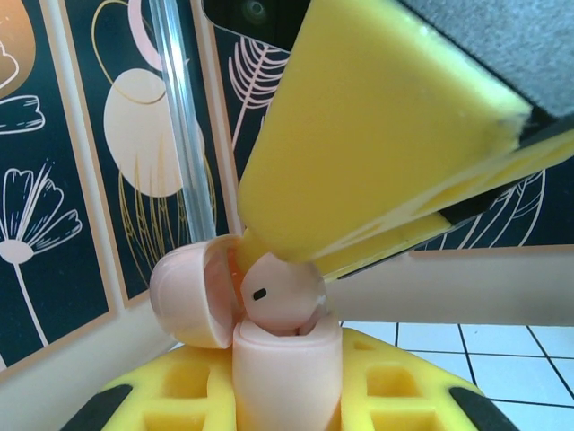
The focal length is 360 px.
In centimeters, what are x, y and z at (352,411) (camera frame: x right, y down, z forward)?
(1.3, 3.6, 6.5)

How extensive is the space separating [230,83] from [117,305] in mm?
481

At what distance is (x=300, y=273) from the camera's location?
70 mm

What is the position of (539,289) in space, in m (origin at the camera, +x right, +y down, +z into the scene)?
(0.448, 0.127, 0.618)

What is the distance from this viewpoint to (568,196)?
0.581 m

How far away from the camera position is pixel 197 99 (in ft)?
2.521

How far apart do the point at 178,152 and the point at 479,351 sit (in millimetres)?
672

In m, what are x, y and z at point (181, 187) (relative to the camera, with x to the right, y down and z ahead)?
(-0.228, -0.067, 0.781)

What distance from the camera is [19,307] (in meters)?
0.446

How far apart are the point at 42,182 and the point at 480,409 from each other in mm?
570

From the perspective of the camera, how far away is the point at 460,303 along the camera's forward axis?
666mm

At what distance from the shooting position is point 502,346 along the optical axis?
522mm

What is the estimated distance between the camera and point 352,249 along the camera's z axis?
0.308 ft

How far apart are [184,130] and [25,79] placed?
32.0 cm

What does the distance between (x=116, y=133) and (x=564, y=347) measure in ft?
2.550

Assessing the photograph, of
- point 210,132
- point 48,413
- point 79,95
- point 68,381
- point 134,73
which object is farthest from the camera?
point 210,132

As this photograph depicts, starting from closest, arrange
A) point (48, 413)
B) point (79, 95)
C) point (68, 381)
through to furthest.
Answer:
point (48, 413), point (68, 381), point (79, 95)

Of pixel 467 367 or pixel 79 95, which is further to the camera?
pixel 79 95

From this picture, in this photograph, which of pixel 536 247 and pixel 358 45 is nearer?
pixel 358 45

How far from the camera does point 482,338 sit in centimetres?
54.8

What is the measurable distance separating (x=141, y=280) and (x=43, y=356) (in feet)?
0.657

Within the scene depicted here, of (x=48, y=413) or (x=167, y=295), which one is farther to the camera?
(x=48, y=413)

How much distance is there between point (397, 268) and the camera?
0.692m
